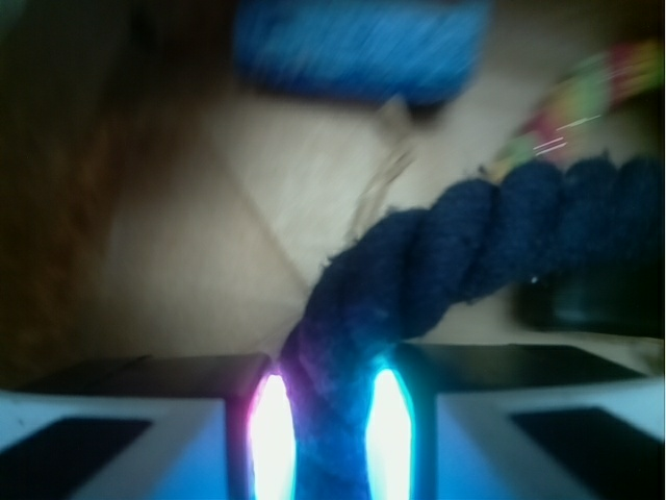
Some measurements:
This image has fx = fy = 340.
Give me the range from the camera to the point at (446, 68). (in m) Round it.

about 0.09 meters

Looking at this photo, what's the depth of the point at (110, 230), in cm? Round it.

about 12 centimeters

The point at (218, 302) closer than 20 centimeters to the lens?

yes

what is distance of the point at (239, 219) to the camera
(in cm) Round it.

about 12 centimeters

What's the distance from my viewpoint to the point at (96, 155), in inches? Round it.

about 4 inches

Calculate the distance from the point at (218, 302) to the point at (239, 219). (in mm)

about 29 millimeters

